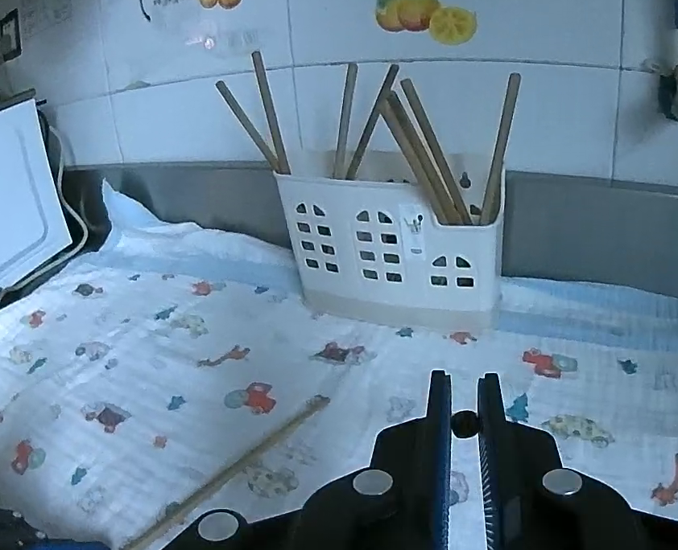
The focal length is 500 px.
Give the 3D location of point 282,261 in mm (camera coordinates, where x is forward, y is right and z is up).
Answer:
(561, -65, 15)

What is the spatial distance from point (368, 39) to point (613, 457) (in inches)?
16.71

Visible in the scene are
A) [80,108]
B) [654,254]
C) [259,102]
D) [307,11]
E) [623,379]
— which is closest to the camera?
[623,379]

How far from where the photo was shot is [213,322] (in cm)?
49.9

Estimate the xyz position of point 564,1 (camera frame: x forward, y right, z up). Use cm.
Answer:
(34.9, 18.3, 24.1)

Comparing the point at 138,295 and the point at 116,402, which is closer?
the point at 116,402

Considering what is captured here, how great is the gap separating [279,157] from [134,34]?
0.36 metres

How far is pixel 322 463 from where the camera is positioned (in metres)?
0.33

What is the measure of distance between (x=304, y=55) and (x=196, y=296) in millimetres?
285

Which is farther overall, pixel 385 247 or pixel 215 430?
pixel 385 247

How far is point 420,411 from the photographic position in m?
0.35

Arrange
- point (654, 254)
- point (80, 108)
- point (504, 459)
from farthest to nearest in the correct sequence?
point (80, 108), point (654, 254), point (504, 459)

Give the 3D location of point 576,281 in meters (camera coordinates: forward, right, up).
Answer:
(0.448, 0.233, -0.007)

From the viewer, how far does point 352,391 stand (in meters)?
0.38

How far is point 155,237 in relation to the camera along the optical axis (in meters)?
0.65

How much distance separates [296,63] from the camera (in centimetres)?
49.7

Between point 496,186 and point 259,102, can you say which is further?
point 259,102

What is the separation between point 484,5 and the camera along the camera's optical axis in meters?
0.38

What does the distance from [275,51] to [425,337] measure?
13.35 inches

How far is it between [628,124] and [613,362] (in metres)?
0.22

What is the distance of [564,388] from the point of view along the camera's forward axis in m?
0.34

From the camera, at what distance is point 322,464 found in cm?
32.5

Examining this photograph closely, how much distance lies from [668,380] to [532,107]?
27.2cm
